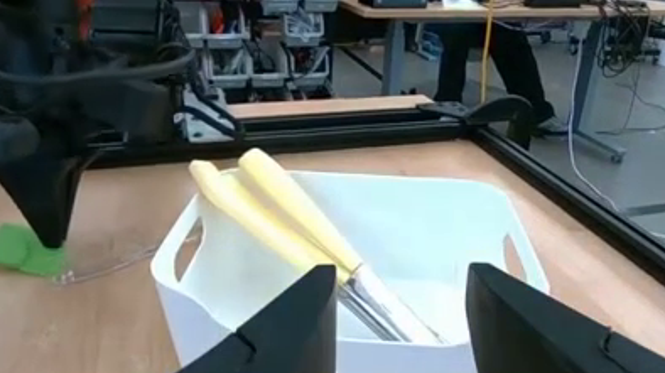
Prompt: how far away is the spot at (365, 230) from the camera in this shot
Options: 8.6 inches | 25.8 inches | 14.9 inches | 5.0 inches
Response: 14.9 inches

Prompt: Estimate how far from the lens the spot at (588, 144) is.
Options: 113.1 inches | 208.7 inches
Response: 113.1 inches

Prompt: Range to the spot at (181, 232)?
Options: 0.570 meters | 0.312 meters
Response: 0.312 meters

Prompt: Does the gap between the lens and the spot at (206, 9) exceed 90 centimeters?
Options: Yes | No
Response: Yes

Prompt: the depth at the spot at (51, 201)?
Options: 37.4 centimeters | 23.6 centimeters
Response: 37.4 centimeters

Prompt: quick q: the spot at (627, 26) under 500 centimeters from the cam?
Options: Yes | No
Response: Yes

